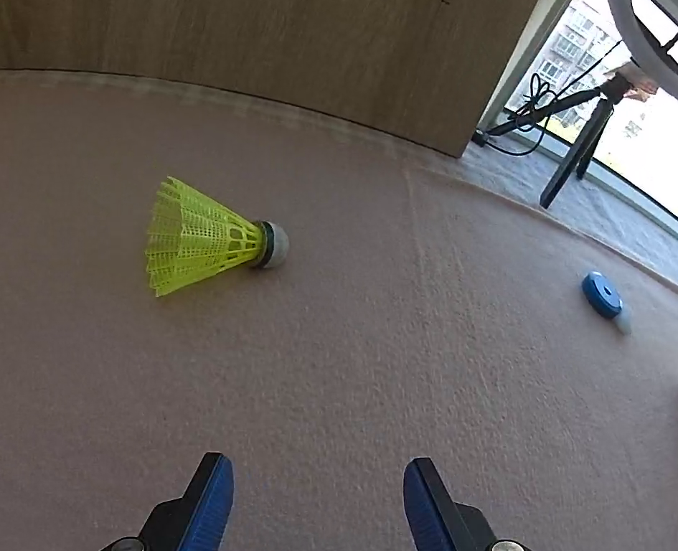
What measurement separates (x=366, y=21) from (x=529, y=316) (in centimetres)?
29.7

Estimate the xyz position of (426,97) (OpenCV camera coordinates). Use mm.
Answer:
(88, -181, 415)

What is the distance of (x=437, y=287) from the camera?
0.307m

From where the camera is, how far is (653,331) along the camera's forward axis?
405 mm

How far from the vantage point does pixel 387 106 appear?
0.420 metres

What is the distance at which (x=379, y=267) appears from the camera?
0.299 meters

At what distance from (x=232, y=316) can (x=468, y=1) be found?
14.30 inches

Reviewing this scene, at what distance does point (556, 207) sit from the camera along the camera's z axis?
48.7cm

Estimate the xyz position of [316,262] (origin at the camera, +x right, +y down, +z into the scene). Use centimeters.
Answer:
(-1.5, -0.9, 28.3)

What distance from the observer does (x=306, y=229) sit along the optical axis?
0.983 ft

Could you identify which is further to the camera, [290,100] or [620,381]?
[290,100]

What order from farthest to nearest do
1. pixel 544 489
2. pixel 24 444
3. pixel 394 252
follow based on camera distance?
pixel 394 252
pixel 544 489
pixel 24 444

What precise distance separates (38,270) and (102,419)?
0.335ft

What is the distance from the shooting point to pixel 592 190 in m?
0.589

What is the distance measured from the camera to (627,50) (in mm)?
402

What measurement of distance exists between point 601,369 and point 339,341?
240mm

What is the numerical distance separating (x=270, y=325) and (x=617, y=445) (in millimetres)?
275

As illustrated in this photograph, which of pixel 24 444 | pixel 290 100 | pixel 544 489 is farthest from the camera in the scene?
pixel 290 100

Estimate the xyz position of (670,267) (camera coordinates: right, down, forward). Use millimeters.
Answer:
(531, -37, 566)

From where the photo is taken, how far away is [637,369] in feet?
1.136

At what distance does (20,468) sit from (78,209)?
0.166 meters

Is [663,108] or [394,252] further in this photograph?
[663,108]
